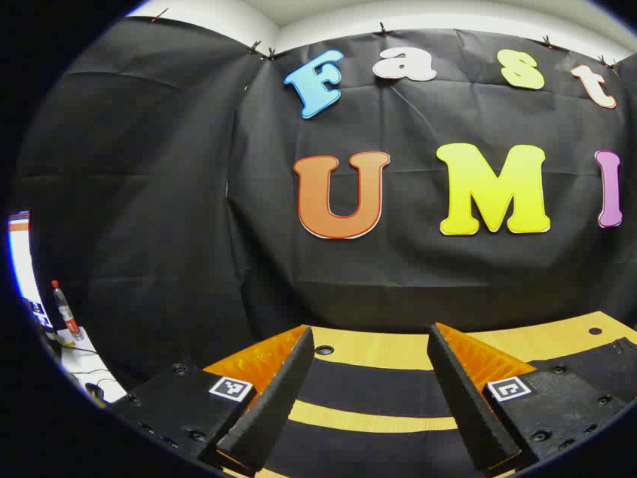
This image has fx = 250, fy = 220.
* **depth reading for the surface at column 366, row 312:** 69.3 centimeters
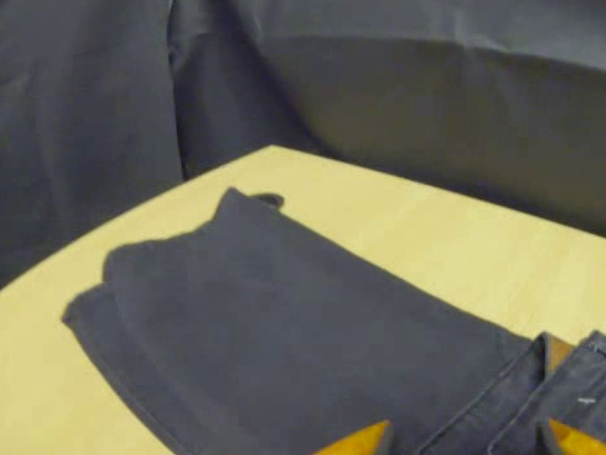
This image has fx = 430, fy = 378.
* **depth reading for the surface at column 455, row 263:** 34.1 centimeters
